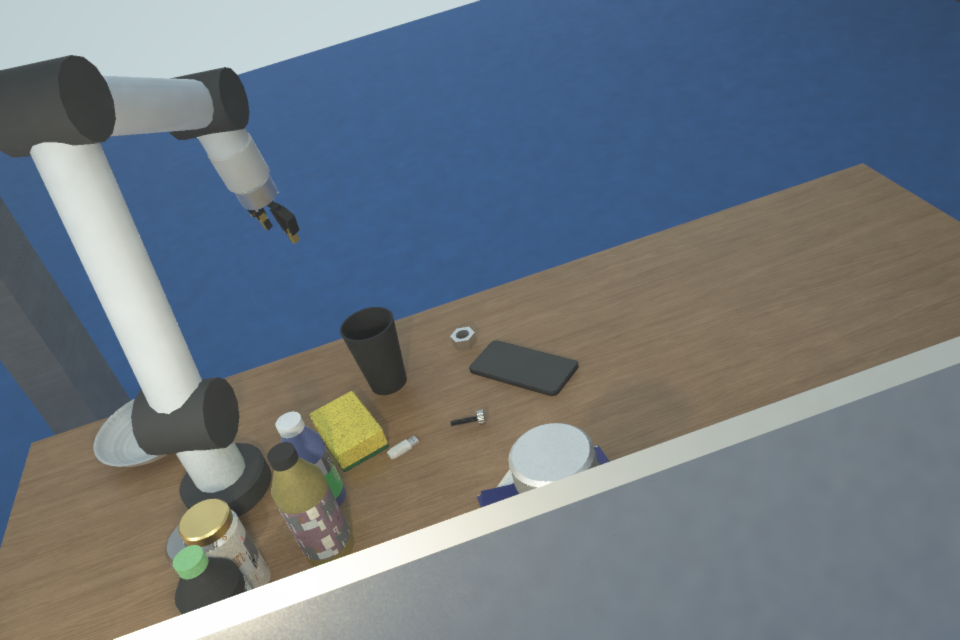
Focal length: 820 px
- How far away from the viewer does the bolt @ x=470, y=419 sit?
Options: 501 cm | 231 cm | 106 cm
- 106 cm
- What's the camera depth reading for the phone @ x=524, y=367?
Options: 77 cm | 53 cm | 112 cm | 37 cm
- 112 cm
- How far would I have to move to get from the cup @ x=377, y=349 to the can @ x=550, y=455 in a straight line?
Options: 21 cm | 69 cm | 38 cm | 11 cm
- 38 cm
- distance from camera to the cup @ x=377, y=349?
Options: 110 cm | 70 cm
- 110 cm
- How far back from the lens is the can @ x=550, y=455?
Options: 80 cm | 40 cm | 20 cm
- 80 cm
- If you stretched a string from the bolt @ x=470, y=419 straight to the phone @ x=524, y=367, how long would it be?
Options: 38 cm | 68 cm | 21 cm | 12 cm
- 12 cm
